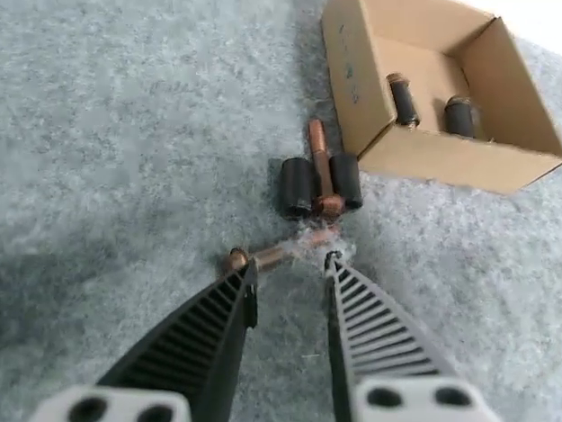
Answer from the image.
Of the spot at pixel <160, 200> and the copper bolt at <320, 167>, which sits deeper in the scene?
copper bolt at <320, 167>
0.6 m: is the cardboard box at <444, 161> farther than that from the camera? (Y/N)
N.
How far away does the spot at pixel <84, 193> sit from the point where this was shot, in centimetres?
19.8
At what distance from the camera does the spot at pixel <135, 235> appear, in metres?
0.197
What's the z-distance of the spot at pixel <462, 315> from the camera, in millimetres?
241
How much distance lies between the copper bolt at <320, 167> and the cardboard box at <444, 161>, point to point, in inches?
3.4
